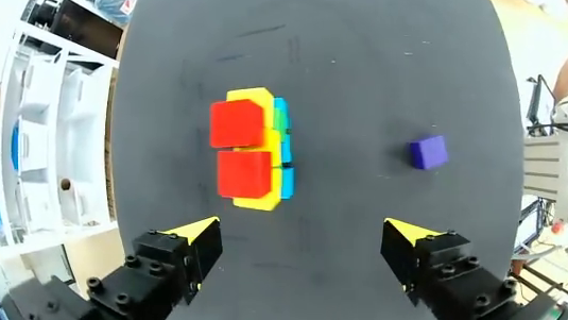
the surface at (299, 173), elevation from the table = 0.000 metres
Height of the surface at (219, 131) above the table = 0.119 metres
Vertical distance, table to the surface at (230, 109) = 0.119 metres
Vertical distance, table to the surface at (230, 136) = 0.119 metres
